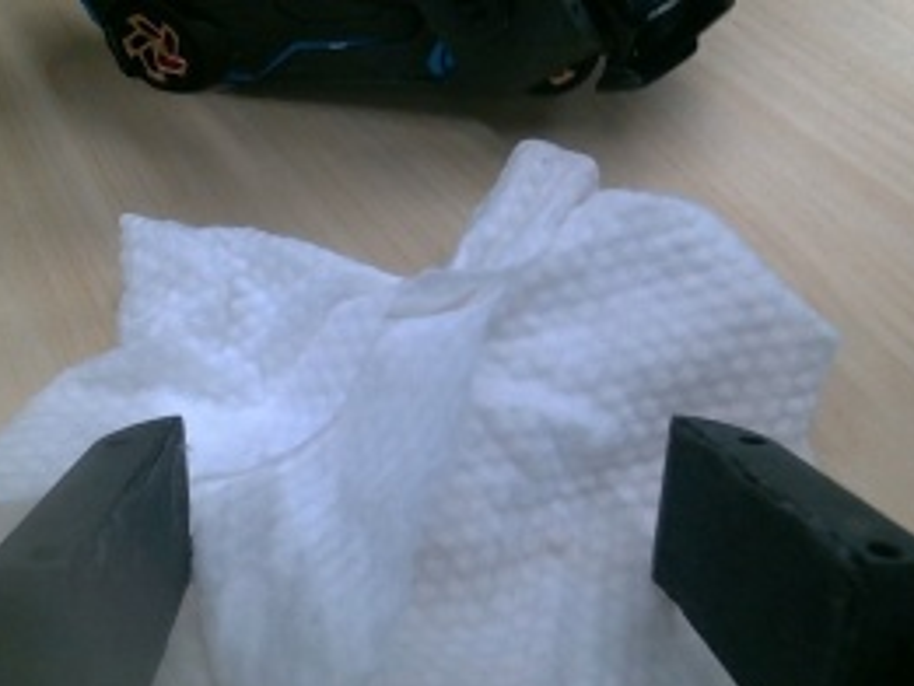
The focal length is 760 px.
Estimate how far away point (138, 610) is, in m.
0.08
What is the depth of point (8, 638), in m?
0.06
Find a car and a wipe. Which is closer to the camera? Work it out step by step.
Car: pixel (194, 43), depth ≈ 16.9 cm
Wipe: pixel (439, 649), depth ≈ 8.9 cm
Comparison: 8.9 < 16.9
Answer: wipe
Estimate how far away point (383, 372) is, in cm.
10.3
